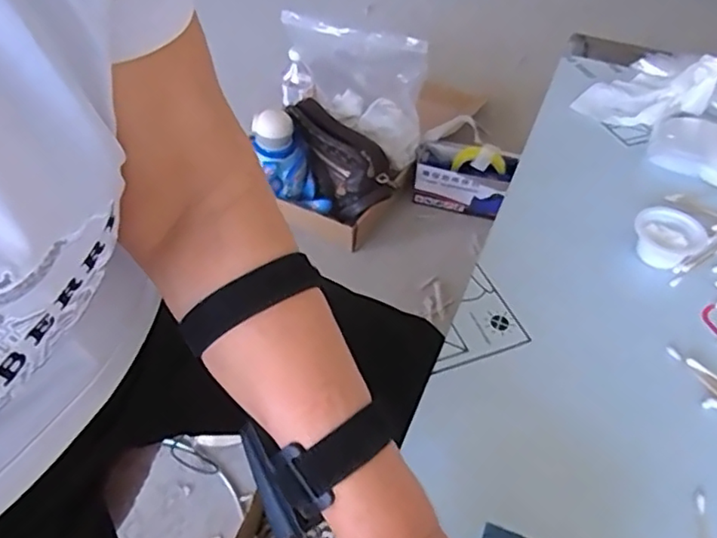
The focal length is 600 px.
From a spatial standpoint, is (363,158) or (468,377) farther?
(363,158)

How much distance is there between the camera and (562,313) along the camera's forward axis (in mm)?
477

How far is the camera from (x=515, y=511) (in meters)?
0.377

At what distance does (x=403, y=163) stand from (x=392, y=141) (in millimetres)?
49

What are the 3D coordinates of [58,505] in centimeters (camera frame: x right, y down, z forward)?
(-17.5, 13.8, 35.2)

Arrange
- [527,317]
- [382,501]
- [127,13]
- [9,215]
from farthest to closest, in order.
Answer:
[527,317]
[382,501]
[127,13]
[9,215]

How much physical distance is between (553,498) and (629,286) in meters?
0.202

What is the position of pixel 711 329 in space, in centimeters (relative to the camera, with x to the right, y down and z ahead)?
(27.0, 4.5, 46.7)

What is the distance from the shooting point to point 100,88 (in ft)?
0.701

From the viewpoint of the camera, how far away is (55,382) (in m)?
0.295

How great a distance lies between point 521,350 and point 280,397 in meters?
0.223

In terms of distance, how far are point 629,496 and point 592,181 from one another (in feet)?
1.012

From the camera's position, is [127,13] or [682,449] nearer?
[127,13]

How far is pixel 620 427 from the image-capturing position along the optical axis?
0.414m

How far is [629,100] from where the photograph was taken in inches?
25.53

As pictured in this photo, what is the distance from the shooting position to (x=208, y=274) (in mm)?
297

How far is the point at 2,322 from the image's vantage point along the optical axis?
0.667ft

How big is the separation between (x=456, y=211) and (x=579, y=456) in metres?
0.832

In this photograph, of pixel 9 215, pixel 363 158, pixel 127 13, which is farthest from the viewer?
pixel 363 158

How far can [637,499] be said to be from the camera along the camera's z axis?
0.380 m

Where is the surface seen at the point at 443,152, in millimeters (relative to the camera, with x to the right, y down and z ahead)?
(167, -231, 1180)

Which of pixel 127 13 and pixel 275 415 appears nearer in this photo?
pixel 127 13

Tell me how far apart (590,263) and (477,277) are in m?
0.102
